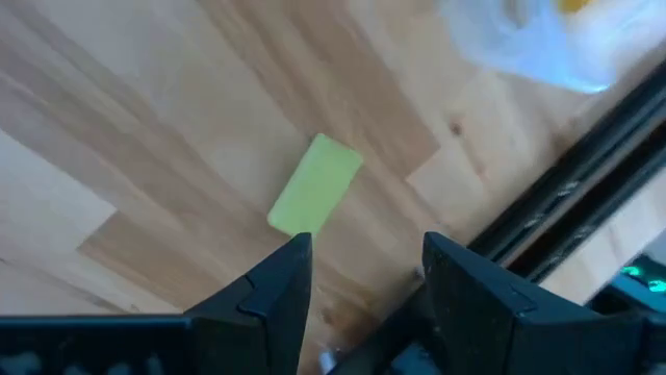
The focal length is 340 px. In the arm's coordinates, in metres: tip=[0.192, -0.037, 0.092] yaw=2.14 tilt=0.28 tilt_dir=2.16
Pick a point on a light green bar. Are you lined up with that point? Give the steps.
Light green bar: pixel (315, 186)
Spot straight below the gripper: (311, 165)
Error right in the image ≈ 0.002 m
Error up in the image ≈ -0.013 m
Image right, in the arm's axes = (cos(yaw), sin(yaw)) = (cos(2.14), sin(2.14)) = (-0.539, 0.842)
Image up, in the arm's axes = (-sin(yaw), cos(yaw)) = (-0.842, -0.539)
Move = error right × image right + error up × image up = 0.002 × (-0.539, 0.842) + (-0.013) × (-0.842, -0.539) = (0.010, 0.009) m
Target = tip + move = (0.192, -0.037) + (0.010, 0.009) = (0.202, -0.028) m
Length of the move = √(0.010² + 0.009²) = 0.013 m
Lined up (within 0.02 m)? 0.013 < 0.02, so yes
